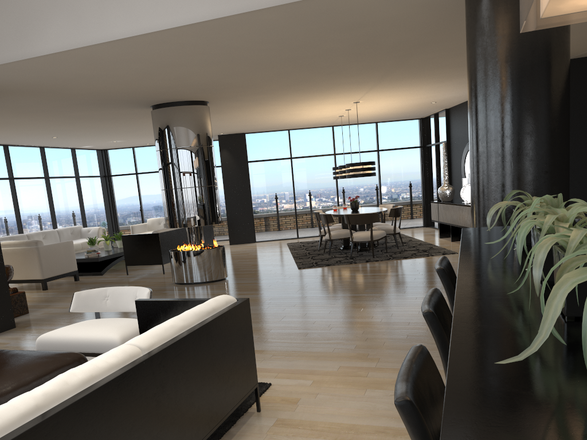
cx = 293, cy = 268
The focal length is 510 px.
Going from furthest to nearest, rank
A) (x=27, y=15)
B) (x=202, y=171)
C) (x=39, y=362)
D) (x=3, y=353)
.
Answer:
(x=202, y=171), (x=27, y=15), (x=3, y=353), (x=39, y=362)

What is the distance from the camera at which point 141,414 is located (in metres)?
2.09

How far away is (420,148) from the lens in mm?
12788

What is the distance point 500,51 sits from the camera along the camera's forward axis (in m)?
3.61

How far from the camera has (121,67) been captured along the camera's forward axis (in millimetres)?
5181

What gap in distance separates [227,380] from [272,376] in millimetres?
1043

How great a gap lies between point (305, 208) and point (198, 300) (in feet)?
32.6

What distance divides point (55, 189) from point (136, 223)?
8.01 ft

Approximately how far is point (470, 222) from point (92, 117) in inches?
262

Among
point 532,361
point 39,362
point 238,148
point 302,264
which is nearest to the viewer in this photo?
point 532,361

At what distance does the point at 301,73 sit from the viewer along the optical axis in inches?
245

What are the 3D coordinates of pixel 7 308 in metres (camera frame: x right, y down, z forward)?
(-3.37, 0.47, 5.96)

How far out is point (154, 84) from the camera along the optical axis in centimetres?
612

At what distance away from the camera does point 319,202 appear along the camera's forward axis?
12.9 metres

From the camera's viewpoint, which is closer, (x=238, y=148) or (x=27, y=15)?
(x=27, y=15)

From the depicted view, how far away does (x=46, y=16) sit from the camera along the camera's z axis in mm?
4442

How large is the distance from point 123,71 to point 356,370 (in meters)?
3.97

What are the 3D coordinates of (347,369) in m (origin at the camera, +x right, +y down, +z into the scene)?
(0.41, 0.76, 3.83)

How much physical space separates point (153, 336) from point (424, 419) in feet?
5.06

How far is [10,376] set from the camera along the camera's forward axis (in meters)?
2.92

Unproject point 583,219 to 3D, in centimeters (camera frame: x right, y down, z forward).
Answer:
(84, -14, 147)

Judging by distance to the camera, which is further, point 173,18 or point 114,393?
point 173,18

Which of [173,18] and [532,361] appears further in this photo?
[173,18]
